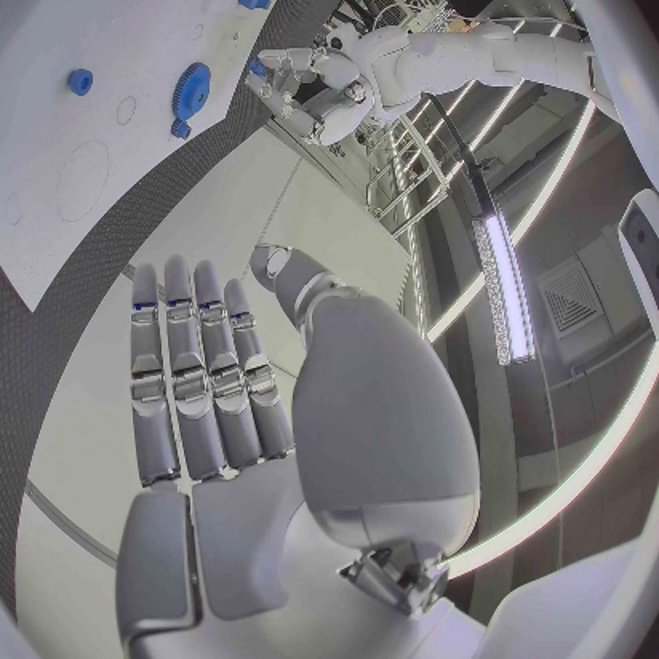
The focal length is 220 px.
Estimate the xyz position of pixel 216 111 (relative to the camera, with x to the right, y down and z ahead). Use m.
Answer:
(-0.177, -0.293, 0.254)

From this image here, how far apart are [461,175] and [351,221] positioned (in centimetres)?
243.9

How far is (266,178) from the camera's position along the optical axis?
1032 mm

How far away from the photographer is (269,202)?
1.039 meters

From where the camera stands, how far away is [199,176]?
1.166 feet

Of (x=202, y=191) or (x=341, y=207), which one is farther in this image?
(x=341, y=207)

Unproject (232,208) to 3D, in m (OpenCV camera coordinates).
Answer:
(-0.468, -0.483, 0.931)

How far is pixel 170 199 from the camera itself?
0.928ft

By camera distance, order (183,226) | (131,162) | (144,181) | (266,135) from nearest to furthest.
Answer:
1. (131,162)
2. (144,181)
3. (183,226)
4. (266,135)

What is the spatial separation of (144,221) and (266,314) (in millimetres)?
778

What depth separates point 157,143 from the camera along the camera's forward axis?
0.166 meters

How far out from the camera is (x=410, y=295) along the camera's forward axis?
2515 millimetres

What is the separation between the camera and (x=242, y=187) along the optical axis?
96.0 centimetres

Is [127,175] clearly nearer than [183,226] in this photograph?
Yes

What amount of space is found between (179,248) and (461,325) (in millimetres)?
2660

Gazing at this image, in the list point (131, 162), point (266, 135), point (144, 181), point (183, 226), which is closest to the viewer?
point (131, 162)

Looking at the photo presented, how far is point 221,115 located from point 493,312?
76.4 centimetres

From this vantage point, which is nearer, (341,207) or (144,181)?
(144,181)

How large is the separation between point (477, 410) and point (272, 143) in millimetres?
2502

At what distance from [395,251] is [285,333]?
3.077ft

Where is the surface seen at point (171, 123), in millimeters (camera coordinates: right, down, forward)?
(-184, -204, 170)

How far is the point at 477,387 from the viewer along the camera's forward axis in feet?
6.310

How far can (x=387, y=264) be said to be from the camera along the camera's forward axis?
142.8 centimetres
